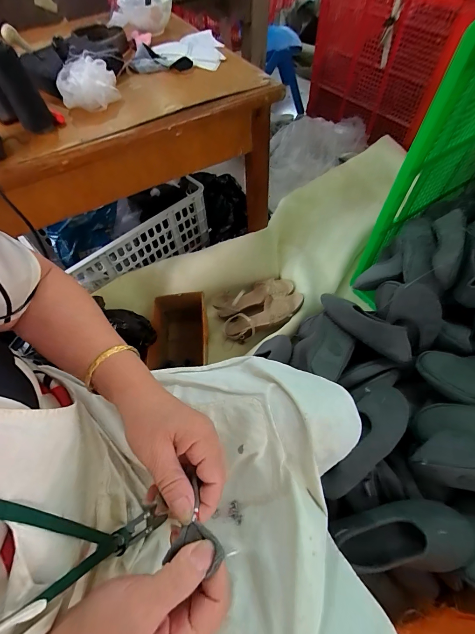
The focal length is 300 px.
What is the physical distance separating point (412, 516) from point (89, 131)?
829mm

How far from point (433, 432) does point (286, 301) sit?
0.453m

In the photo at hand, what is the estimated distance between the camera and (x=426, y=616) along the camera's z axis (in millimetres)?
446

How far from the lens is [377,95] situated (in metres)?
1.379

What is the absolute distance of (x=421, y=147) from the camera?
57.5 centimetres

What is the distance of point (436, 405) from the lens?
1.904ft

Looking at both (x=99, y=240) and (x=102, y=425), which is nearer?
(x=102, y=425)

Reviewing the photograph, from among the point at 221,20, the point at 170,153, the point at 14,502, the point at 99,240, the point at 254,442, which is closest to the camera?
the point at 14,502

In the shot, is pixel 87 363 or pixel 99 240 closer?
pixel 87 363

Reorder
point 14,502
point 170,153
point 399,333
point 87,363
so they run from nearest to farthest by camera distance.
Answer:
point 14,502 < point 87,363 < point 170,153 < point 399,333

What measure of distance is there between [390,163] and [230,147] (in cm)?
85.4

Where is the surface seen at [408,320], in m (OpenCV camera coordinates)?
(0.377, 0.009, 0.664)

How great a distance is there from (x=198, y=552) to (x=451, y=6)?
2.047m

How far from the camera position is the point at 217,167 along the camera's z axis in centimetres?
105.3

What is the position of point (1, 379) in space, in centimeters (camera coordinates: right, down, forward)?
(-16.1, 4.3, 20.6)

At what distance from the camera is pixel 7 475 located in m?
0.189

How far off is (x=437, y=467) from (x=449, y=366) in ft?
0.662

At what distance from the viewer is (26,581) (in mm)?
200

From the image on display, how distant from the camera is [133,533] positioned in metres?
0.334

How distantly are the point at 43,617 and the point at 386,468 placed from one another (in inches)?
21.62

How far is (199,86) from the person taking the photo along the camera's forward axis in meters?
0.612

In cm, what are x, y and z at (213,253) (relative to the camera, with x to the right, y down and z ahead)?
(-7.0, -18.5, 88.1)

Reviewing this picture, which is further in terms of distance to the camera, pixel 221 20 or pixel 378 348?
pixel 221 20
